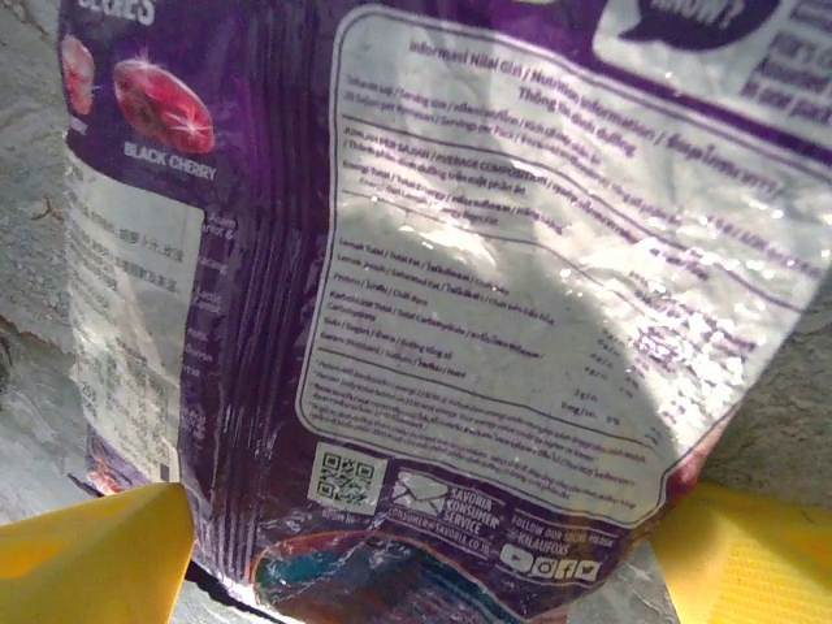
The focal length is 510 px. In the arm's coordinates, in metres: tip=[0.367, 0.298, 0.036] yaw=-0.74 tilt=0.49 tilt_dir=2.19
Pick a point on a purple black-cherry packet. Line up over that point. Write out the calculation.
Purple black-cherry packet: pixel (429, 299)
Spot straight below the gripper: (423, 504)
Gap right in the image ≈ 0.006 m
Gap up in the image ≈ 0.042 m
Image right, in the arm's axes = (cos(yaw), sin(yaw)) = (cos(-0.74), sin(-0.74)) = (0.738, -0.674)
Image up, in the arm's axes = (-sin(yaw), cos(yaw)) = (0.674, 0.738)
Move = gap right × image right + gap up × image up = 0.006 × (0.738, -0.674) + 0.042 × (0.674, 0.738) = (0.033, 0.027) m
New position = tip + move = (0.367, 0.298) + (0.033, 0.027) = (0.400, 0.325) m
Distance to move = √(0.033² + 0.027²) = 0.043 m
Lined up before moving (within 0.02 m)? 0.043 ≥ 0.02, so no
